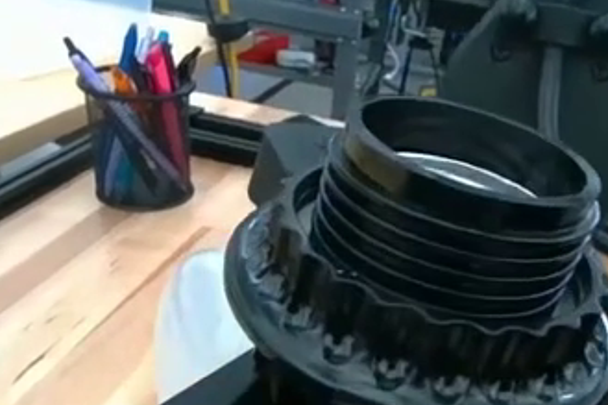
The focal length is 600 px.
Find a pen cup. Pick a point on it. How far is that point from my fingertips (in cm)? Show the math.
Where the fingertips would meet: pixel (426, 377), depth: about 11.0 cm
Pen cup: pixel (137, 121), depth: about 46.0 cm
Forward = object depth - fingertip depth = 46.0 - 11.0 = 35.0 cm
Right of the fingertips: about -19.0 cm
Down from the fingertips: about -13.6 cm
Distance = sqrt(forward^2 + right^2 + down^2) = sqrt(35.0^2 + (-19.0)^2 + (-13.6)^2) = 42.1 cm
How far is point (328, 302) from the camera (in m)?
0.077
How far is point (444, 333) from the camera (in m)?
0.071
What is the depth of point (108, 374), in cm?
33.5
